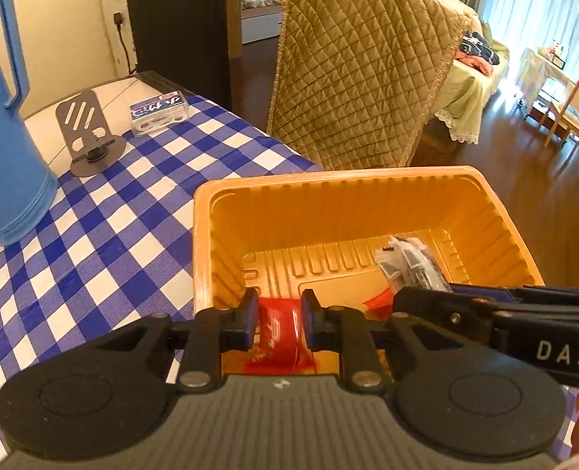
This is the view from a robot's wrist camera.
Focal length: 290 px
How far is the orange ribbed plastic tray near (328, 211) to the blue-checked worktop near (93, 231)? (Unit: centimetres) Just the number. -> 24.0
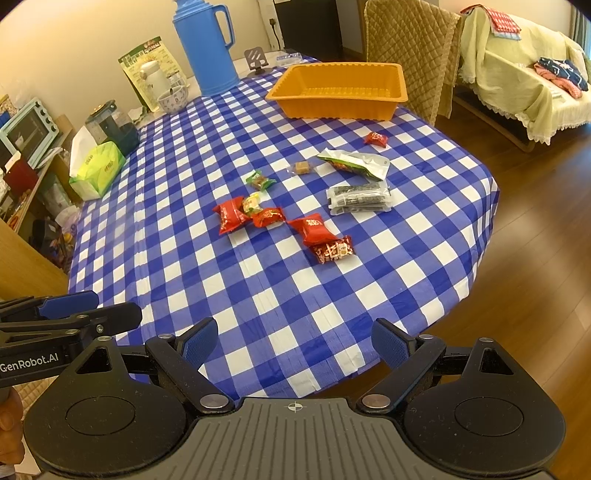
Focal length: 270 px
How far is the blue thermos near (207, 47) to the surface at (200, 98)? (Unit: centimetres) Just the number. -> 17.5
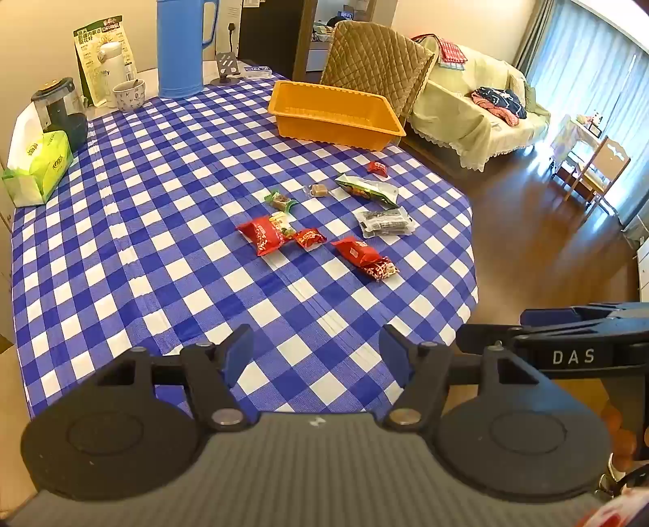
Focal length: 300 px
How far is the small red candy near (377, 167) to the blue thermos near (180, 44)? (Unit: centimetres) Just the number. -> 58.2
